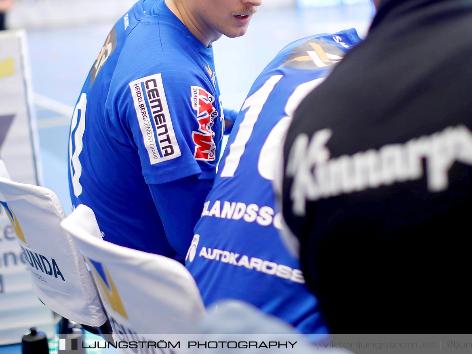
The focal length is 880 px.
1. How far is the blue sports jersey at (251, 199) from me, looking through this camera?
1.55 metres
